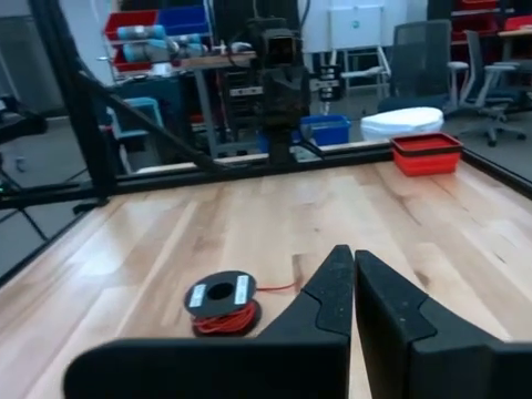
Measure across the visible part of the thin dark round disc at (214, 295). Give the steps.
True size: about 6.5 cm
Opposite edges: (184, 303), (255, 285)
Apparent size = sqrt((255 - 184)^2 + (303 - 285)^2) = 73 px
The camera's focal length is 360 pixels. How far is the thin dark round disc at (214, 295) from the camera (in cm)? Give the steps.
Depth = focal length * true size / apparent size = 360 * 6.5 / 73 = 32.1 cm
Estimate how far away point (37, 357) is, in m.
0.33
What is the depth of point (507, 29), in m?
3.74
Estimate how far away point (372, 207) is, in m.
0.56
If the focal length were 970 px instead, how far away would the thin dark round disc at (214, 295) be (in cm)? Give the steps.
Depth = focal length * true size / apparent size = 970 * 6.5 / 73 = 86.4 cm
